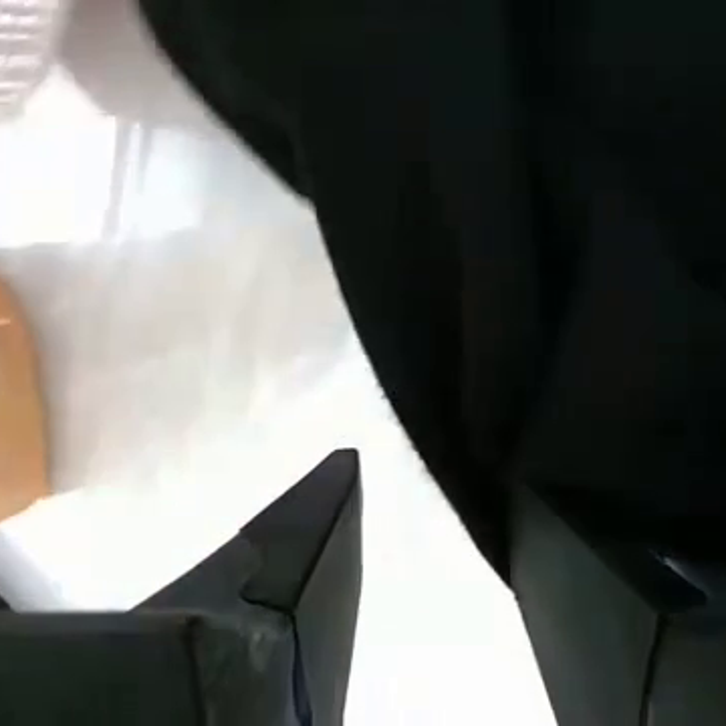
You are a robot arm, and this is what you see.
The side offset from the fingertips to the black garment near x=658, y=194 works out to 2.8cm right.
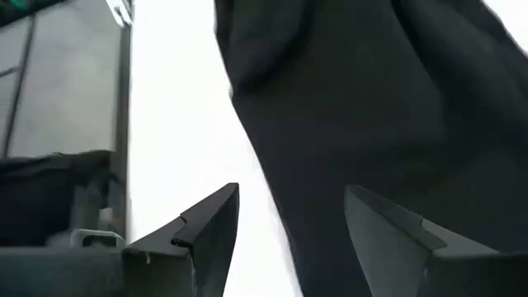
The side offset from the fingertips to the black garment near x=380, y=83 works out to 8.7cm right.
